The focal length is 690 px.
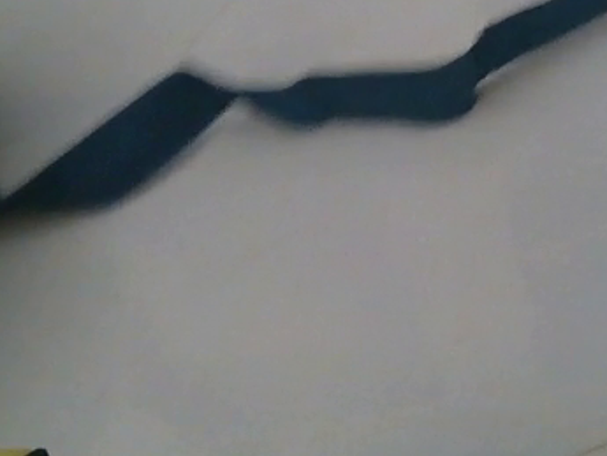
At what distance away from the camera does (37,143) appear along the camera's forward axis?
299 millimetres

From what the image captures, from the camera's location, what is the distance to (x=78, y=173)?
0.245 m

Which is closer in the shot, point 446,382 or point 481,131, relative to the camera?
point 446,382

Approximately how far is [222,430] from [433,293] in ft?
0.215

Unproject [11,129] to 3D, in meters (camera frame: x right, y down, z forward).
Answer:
(-0.125, -0.043, 0.314)

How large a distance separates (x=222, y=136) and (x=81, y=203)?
0.179ft

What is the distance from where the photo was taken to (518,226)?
188 millimetres

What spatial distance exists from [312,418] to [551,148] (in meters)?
0.107

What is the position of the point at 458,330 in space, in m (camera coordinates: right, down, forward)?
(0.040, 0.026, 0.174)

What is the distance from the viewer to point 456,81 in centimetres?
21.4

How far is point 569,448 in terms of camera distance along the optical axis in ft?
0.475

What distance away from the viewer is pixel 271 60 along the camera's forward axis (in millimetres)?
284

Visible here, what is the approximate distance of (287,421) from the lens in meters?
0.173

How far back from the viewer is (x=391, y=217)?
20.7 centimetres

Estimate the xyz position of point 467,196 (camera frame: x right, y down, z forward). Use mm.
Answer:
(49, -9, 202)

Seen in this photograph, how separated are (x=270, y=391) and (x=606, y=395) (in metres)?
0.083

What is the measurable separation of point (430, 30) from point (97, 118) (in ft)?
0.463

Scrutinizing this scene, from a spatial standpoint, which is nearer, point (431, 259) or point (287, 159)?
point (431, 259)

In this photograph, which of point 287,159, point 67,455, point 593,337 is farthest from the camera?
point 287,159

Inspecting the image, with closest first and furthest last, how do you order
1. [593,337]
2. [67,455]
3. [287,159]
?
[593,337], [67,455], [287,159]

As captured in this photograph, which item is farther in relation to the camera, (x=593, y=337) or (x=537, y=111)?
(x=537, y=111)

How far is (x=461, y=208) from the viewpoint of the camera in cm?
20.0

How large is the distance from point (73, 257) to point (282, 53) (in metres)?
0.115
